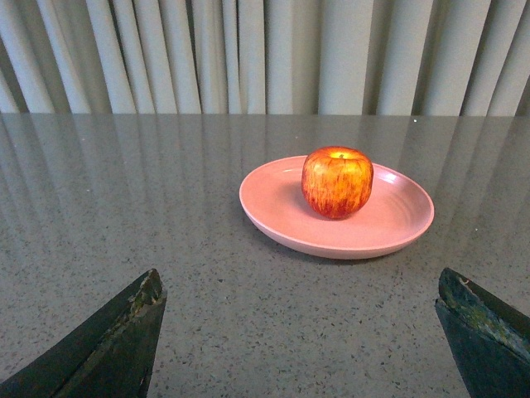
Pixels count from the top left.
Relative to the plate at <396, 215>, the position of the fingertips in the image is lower.
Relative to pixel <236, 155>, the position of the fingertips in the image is lower.
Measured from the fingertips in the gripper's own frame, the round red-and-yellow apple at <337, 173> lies 56 mm right, 54 mm down and 189 mm forward.
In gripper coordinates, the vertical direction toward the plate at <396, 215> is down.
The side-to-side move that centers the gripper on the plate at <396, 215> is 124 mm right.
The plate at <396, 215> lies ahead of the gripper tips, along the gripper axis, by 204 mm.
